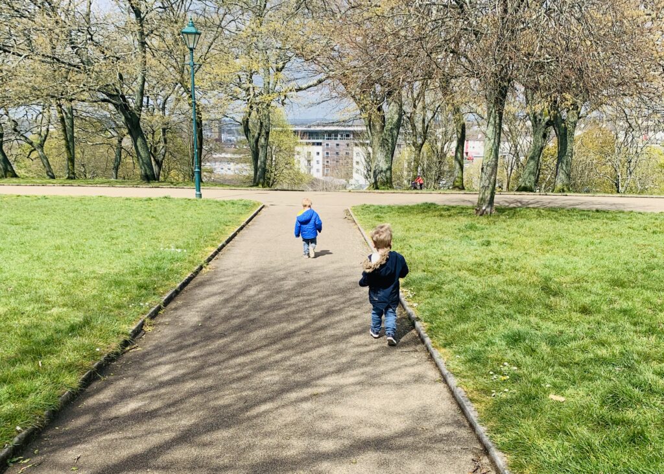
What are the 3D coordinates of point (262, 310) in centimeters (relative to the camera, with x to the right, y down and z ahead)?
(-94, 100, 628)

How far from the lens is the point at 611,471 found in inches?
110

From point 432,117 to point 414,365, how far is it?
33.0m

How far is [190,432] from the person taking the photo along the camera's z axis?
347 centimetres

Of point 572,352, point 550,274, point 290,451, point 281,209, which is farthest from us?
point 281,209

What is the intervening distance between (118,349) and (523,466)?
13.0 ft

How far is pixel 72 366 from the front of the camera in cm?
432

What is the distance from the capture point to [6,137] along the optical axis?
38.2 meters

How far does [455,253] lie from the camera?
29.6 feet

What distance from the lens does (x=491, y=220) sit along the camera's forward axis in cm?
1312

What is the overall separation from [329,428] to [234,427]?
73 centimetres

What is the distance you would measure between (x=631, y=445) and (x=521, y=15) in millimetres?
9933

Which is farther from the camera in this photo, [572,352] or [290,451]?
[572,352]

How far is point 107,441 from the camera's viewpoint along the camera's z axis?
336 cm

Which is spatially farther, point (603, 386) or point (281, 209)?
point (281, 209)

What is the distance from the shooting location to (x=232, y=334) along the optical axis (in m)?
5.43

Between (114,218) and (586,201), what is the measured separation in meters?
18.7

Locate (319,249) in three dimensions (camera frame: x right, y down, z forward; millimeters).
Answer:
(-281, 274, 10203)

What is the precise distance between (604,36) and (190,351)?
11.2 meters

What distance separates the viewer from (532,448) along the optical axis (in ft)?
10.0

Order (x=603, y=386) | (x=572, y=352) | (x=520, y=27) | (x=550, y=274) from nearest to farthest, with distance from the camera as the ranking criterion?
(x=603, y=386), (x=572, y=352), (x=550, y=274), (x=520, y=27)

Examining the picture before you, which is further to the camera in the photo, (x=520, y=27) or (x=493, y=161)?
(x=493, y=161)

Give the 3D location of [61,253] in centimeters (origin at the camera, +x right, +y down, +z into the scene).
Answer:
(-507, 30, 863)
